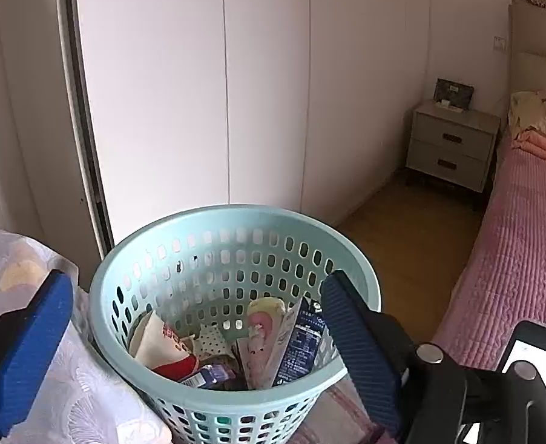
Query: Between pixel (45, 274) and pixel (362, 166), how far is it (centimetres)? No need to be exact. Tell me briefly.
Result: The direct distance between pixel (362, 166) and pixel (45, 274) works out to 150 centimetres.
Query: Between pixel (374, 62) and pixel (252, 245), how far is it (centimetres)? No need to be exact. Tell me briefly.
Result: The direct distance between pixel (252, 245) and pixel (374, 62) works out to 125 centimetres.
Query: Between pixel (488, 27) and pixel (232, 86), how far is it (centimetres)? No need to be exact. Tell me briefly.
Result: The direct distance between pixel (232, 86) and pixel (488, 27) works out to 175 centimetres.
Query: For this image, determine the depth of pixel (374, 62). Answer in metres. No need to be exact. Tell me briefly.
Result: Pixel (374, 62) appears at a camera distance of 1.41 metres.
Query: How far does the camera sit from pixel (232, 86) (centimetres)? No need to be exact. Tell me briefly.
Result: The distance between the lens and pixel (232, 86) is 83 centimetres.
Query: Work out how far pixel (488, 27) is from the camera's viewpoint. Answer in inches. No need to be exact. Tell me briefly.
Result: Looking through the camera, pixel (488, 27) is about 65 inches away.
